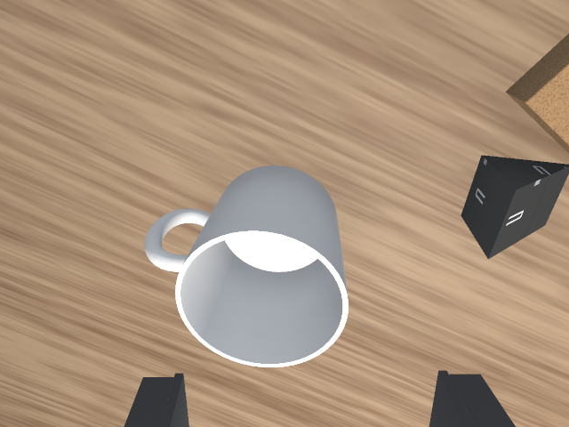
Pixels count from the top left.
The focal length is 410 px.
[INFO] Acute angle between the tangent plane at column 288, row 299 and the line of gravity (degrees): 2
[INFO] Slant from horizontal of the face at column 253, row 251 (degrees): 0
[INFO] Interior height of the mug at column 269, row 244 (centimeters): 9
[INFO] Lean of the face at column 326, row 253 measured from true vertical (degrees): 0
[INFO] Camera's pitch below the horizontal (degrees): 62
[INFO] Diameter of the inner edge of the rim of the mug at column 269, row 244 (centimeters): 9
